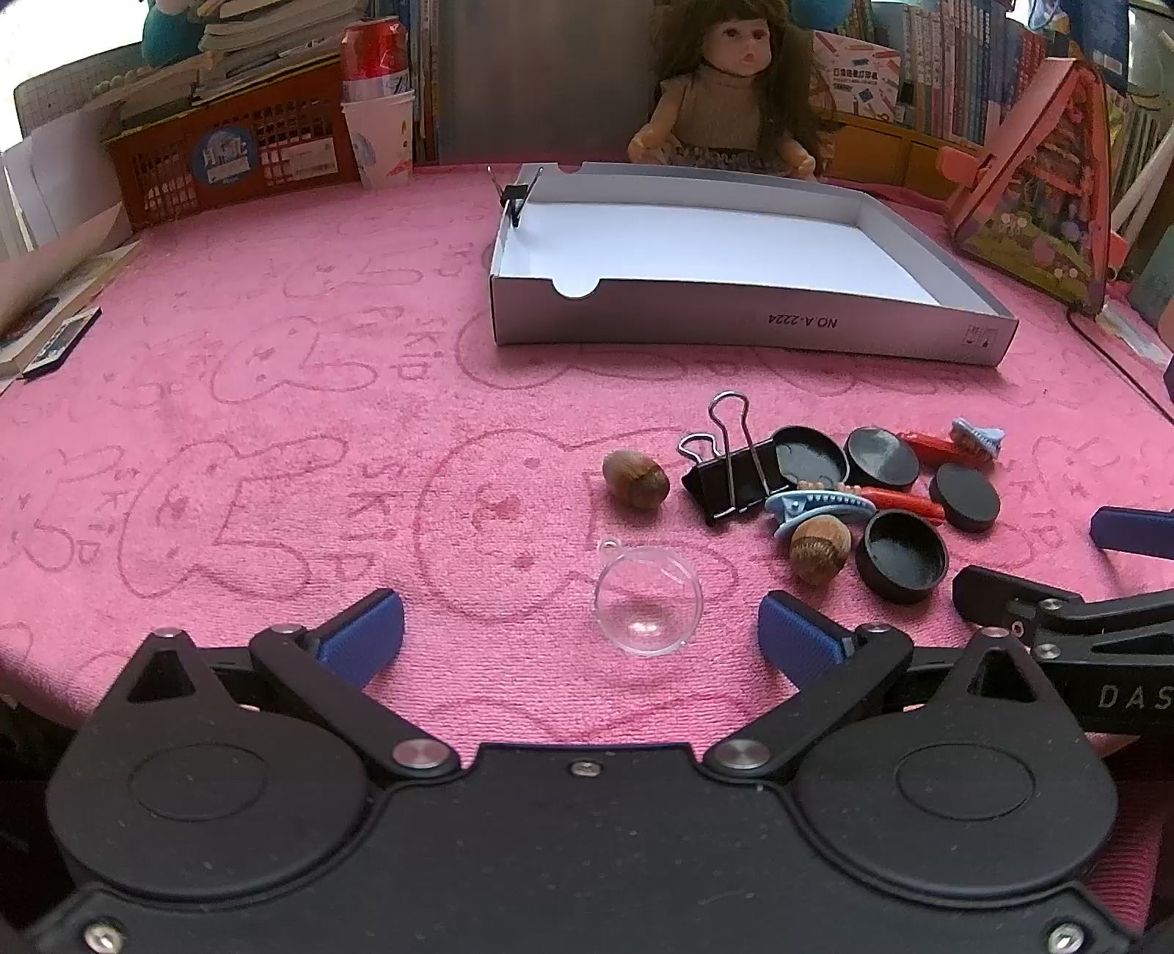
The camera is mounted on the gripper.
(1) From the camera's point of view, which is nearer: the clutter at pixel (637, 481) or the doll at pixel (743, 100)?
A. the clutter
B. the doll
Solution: A. the clutter
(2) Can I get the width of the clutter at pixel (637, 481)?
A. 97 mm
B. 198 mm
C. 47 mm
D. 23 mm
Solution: D. 23 mm
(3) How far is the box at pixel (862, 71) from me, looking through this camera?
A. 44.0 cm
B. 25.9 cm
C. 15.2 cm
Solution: A. 44.0 cm
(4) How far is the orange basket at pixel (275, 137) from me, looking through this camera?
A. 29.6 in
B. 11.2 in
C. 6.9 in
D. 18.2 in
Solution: D. 18.2 in
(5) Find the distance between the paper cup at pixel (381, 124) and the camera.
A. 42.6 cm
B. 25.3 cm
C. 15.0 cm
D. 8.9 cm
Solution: A. 42.6 cm
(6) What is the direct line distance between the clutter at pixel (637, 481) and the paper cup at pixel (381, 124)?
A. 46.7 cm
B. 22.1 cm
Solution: A. 46.7 cm
